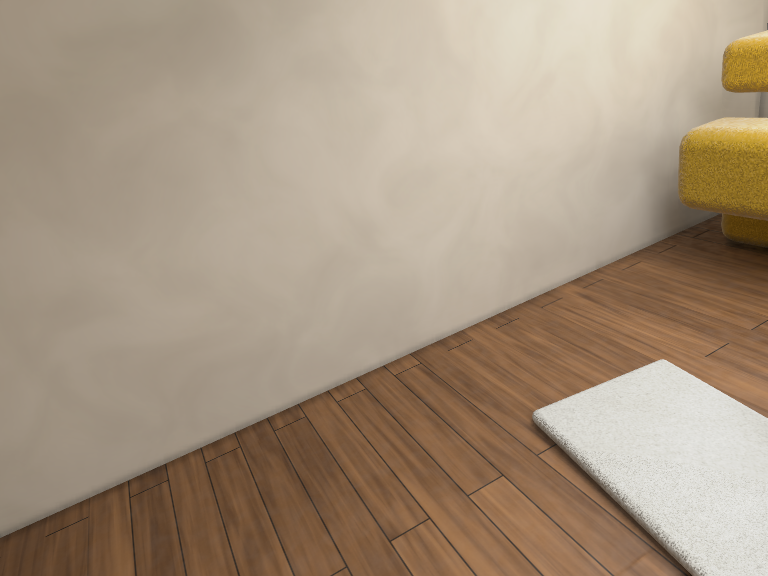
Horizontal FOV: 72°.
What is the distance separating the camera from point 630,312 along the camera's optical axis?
2267 mm

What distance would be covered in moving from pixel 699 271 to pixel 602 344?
2.535 ft

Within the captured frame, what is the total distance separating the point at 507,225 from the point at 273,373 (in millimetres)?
1178

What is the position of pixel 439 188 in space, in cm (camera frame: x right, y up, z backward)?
(22.2, 39.7, -212.9)

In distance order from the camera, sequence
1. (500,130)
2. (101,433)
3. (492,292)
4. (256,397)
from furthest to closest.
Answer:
(492,292), (500,130), (256,397), (101,433)

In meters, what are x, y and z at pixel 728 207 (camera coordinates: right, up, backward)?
(1.410, 0.330, -2.182)

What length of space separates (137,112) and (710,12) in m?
2.590

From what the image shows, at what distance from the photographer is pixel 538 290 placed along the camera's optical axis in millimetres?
2547

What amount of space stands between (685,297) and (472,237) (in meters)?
0.954

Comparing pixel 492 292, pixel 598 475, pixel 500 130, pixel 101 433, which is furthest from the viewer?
pixel 492 292

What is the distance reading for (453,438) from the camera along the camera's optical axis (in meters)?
1.773

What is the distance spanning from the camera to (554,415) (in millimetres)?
1708

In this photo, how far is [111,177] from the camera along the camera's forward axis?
5.238 ft

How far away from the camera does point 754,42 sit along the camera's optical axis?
215.6 cm

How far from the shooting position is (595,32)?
2.255m

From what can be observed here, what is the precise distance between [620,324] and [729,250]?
884mm

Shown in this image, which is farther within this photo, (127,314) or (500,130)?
(500,130)

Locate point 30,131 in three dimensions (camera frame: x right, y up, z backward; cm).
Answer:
(-97.8, 43.3, -147.5)

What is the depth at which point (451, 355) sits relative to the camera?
2229 millimetres

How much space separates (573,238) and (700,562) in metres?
1.618

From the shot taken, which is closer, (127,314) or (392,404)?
(127,314)

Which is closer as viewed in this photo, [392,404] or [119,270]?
[119,270]

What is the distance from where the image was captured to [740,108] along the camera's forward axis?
2834 mm
